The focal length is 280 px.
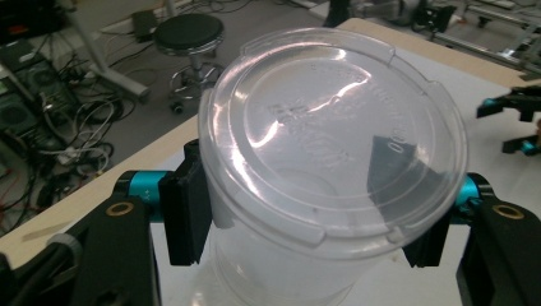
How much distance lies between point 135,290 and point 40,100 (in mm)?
1611

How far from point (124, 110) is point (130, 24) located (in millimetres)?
1052

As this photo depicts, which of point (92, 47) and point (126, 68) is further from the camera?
point (126, 68)

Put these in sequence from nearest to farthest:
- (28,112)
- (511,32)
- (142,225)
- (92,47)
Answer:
(142,225), (28,112), (92,47), (511,32)

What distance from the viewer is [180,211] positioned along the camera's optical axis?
0.250 feet

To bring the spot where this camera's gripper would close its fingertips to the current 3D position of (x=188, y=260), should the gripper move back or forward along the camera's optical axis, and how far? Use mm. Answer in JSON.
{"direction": "back", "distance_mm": 31}

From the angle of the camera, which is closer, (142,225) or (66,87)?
(142,225)

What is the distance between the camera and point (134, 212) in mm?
68

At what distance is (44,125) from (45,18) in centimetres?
127.5

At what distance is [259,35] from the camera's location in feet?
6.586

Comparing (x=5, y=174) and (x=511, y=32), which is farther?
(x=511, y=32)

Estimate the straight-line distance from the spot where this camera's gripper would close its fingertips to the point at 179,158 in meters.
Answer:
0.394

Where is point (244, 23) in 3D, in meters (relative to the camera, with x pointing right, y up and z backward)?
(-0.204, 0.999, -2.128)

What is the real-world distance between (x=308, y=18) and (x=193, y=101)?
4.022ft

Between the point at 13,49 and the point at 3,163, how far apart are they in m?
0.537

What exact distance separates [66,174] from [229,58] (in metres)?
1.124

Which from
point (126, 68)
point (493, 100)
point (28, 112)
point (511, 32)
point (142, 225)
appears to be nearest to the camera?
point (142, 225)

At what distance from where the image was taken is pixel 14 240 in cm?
39.4

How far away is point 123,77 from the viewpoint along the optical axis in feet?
5.144

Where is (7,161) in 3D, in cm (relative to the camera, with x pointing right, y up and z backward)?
(-120.7, -3.7, -126.0)

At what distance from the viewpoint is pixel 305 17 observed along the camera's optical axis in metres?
2.167

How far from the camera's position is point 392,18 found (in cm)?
195.0

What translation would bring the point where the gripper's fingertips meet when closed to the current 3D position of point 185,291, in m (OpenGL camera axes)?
(-0.113, -0.161, -0.222)

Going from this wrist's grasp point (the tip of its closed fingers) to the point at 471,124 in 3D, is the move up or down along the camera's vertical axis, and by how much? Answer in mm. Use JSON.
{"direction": "up", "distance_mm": 61}

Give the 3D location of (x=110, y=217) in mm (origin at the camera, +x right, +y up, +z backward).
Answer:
(-39, -16, -66)

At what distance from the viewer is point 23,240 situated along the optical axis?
0.392 m

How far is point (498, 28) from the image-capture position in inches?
78.91
